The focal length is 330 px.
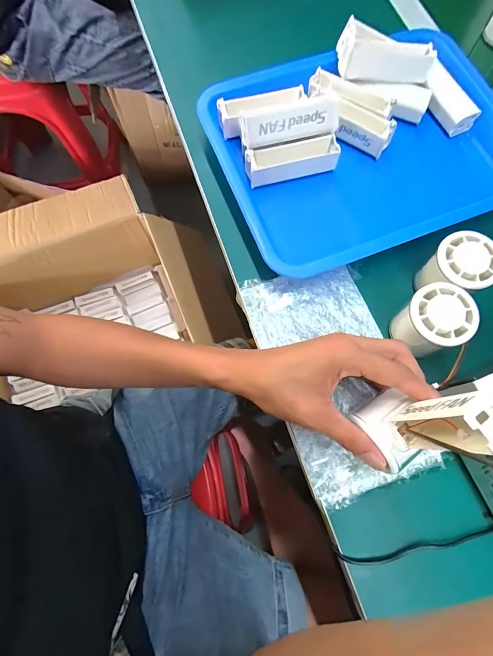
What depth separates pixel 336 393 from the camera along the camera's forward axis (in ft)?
1.007

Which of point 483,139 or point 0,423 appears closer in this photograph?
point 0,423

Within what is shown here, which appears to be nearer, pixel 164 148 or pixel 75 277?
pixel 75 277

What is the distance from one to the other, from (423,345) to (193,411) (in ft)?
1.159

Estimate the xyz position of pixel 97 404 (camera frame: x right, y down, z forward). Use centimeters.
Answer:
(-22.2, 11.6, 50.3)

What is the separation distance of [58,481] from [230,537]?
0.965ft

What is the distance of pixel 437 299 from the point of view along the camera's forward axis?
0.920 feet

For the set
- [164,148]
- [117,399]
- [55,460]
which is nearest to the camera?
[55,460]

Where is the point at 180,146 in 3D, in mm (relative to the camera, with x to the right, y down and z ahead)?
(-217, -606, 1154)

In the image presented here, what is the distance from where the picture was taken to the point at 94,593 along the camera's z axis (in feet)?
0.910

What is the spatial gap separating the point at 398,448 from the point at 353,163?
0.332 meters

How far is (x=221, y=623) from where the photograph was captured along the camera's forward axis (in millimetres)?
416

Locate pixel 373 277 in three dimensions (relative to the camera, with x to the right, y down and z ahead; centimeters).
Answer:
(13.7, -5.3, 34.9)

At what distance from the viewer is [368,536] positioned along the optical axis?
0.901ft

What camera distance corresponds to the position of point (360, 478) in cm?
28.8

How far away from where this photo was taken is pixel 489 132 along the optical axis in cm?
40.9

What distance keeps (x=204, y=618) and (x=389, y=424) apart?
381 millimetres

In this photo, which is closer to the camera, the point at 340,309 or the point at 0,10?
the point at 340,309

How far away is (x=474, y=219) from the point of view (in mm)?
334

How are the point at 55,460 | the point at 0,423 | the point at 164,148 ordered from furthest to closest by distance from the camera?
the point at 164,148, the point at 55,460, the point at 0,423

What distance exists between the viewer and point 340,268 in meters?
0.351

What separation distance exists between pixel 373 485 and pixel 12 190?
51.00 inches

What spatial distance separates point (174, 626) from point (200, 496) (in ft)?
0.567
